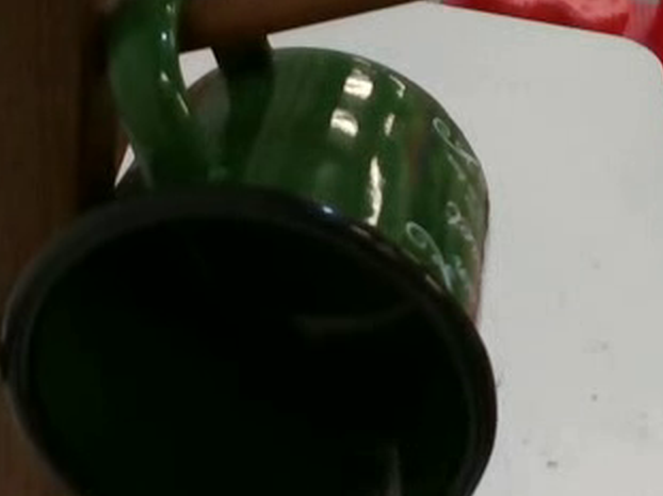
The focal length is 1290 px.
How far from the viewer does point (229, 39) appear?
0.24m

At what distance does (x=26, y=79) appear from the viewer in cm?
23.7

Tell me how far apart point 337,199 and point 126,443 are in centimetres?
8.4

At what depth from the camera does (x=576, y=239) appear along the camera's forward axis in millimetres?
652

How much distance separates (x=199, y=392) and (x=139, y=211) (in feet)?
0.27

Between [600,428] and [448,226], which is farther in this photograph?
[600,428]

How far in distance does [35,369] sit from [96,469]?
28 mm

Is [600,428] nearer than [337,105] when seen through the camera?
No

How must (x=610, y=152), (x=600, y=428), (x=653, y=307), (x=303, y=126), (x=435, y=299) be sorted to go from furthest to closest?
(x=610, y=152) > (x=653, y=307) > (x=600, y=428) > (x=303, y=126) > (x=435, y=299)

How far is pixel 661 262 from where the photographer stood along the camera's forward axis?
25.47 inches

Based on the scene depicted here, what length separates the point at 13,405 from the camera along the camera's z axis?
250 millimetres

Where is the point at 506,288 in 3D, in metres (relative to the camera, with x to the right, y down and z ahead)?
(0.084, 0.020, 0.617)

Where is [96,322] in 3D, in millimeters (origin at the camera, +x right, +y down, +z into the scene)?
(-49, 16, 275)

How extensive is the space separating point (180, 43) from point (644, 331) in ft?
1.38

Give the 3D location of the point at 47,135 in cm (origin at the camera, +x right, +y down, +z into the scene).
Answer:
(-5.2, -2.1, 24.3)

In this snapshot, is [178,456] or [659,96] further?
[659,96]

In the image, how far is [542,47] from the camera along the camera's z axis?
31.02 inches

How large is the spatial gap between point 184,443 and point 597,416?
0.32 meters

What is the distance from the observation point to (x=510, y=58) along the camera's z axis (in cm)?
77.4

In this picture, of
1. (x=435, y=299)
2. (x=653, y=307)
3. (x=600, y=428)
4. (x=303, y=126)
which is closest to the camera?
(x=435, y=299)

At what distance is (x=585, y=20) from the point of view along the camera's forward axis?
0.93 meters

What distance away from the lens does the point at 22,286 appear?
23.7 centimetres

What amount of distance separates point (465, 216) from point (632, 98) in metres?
0.53
